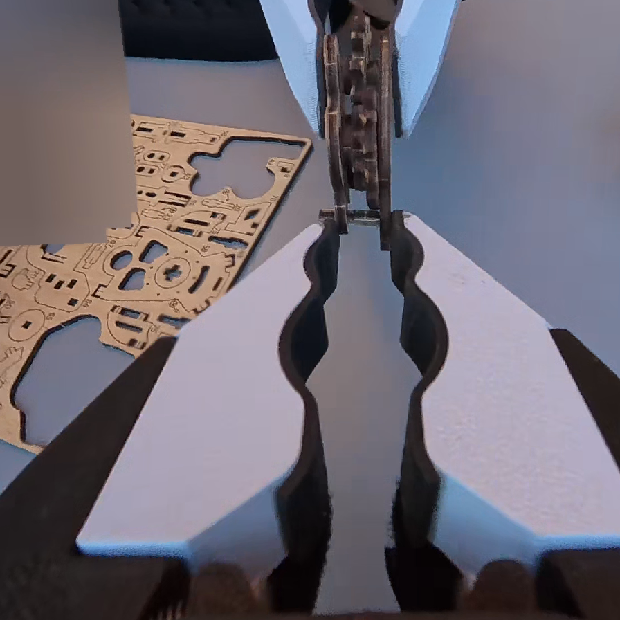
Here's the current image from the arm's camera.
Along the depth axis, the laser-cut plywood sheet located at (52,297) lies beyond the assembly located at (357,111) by 4.6 inches.
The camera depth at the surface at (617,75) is 9.3 inches.
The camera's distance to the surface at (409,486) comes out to 3.3 inches.
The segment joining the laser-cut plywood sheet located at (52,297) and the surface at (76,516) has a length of 7.8 inches.
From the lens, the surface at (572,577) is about 2.3 inches away.
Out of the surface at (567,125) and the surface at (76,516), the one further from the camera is the surface at (567,125).
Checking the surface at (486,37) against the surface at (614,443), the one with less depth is the surface at (614,443).
